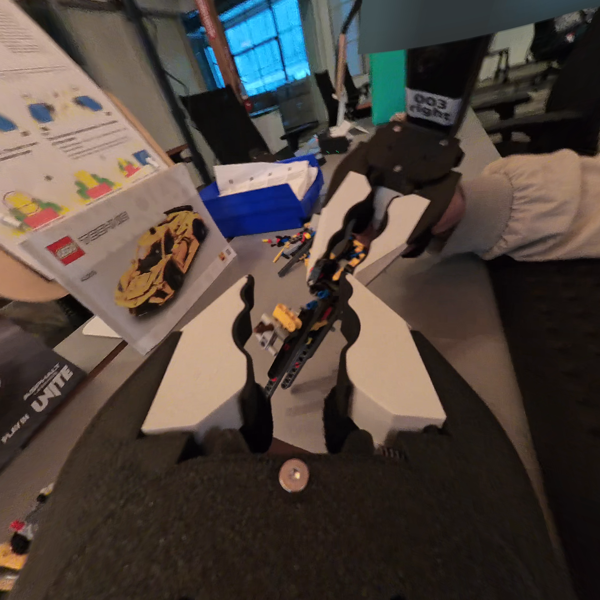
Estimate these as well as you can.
The range from the camera to the surface at (210, 133) is 48.3 in.
The distance from the camera to the surface at (200, 420) is 2.5 in.
The camera is separated from the surface at (64, 16) by 115.4 in.
The z-distance from the camera to the surface at (451, 416) is 2.5 in.
The surface at (14, 229) is at a depth of 11.8 in.
The surface at (470, 594) sits 1.5 in from the camera.
The z-distance from the camera to the surface at (244, 557) is 1.6 in.
